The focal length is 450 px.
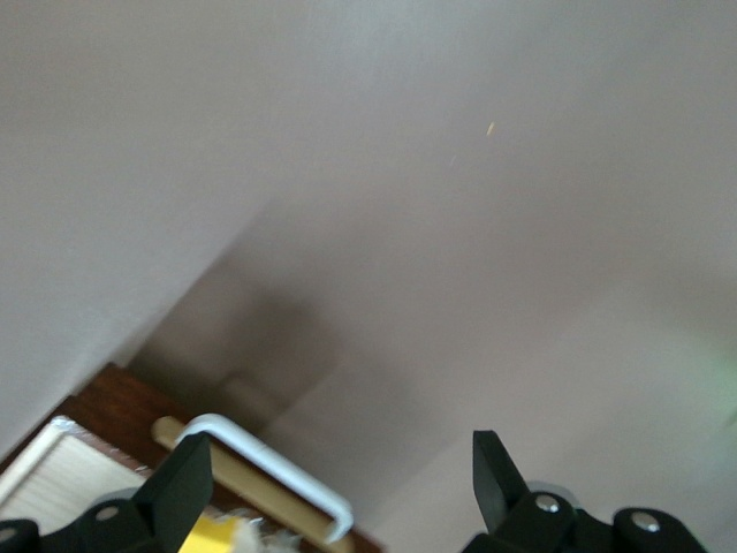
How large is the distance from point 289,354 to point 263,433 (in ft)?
0.36

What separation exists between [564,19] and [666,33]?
9.7cm

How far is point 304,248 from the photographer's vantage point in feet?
1.48

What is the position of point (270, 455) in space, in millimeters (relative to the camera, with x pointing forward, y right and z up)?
(362, -83, -145)

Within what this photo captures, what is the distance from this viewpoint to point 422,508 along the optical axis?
22.58 inches

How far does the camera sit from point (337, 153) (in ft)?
1.39

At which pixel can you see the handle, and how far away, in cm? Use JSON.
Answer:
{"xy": [276, 467], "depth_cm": 36.1}

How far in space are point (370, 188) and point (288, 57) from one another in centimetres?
13.7

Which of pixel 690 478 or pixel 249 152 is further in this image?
pixel 690 478

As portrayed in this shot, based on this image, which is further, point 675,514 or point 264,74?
point 675,514

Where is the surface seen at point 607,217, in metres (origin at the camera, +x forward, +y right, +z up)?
(0.457, 0.243, 0.063)

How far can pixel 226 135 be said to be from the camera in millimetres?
412

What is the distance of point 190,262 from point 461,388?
328mm

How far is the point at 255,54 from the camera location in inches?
15.41

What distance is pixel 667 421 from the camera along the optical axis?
0.55m

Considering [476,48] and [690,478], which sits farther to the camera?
[690,478]

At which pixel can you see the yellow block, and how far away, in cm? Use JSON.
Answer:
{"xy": [213, 536], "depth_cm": 35.9}

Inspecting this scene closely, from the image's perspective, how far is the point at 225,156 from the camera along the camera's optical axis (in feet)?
1.37

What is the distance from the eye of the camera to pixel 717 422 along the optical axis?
550 millimetres
